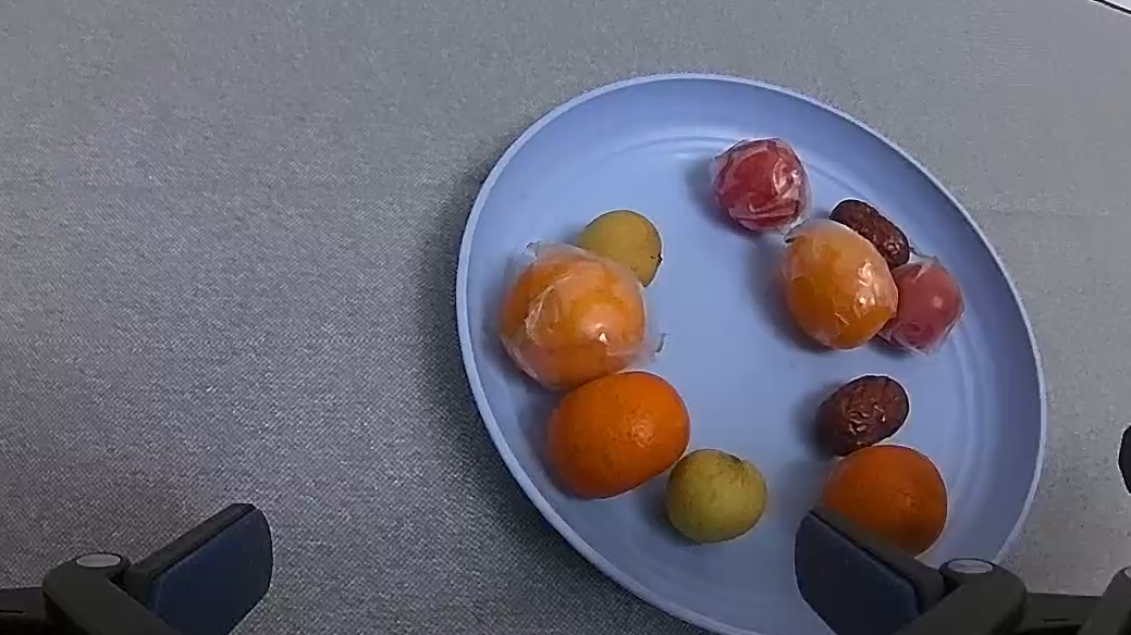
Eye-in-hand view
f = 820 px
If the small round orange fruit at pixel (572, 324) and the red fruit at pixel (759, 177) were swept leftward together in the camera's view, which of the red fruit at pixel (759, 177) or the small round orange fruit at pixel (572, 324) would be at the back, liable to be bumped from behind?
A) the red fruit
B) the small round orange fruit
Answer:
A
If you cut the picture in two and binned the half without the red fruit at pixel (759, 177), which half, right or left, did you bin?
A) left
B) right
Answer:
A
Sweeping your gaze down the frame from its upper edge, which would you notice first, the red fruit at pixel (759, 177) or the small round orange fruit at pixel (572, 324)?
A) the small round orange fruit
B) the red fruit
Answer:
B
